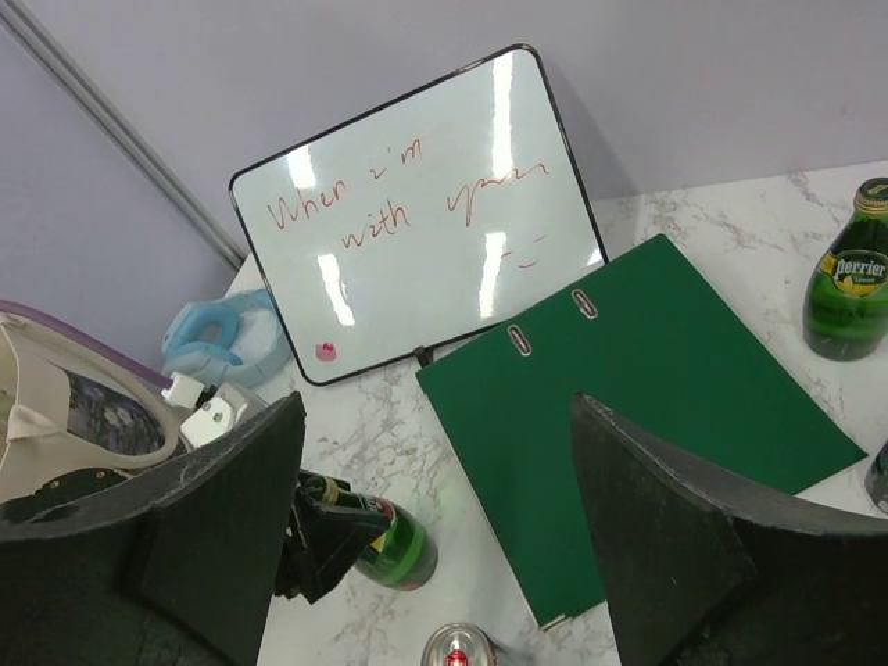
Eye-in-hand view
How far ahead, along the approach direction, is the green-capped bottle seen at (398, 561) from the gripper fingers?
8.1 centimeters
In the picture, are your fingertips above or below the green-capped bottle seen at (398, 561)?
Above
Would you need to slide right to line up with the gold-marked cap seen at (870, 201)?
Yes
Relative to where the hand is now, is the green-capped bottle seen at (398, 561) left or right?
Left
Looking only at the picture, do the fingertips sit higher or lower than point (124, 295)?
Lower
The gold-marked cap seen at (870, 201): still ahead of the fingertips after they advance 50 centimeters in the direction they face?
No
